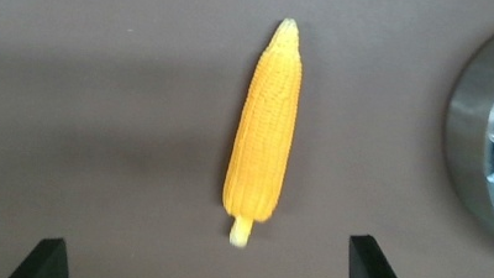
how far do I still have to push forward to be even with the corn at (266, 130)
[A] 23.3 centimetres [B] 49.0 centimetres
[A] 23.3 centimetres

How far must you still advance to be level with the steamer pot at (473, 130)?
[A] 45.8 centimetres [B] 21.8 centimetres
[B] 21.8 centimetres

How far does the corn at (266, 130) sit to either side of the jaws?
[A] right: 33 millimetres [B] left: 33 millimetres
[A] right: 33 millimetres

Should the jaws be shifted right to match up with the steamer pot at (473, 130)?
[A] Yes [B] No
[A] Yes

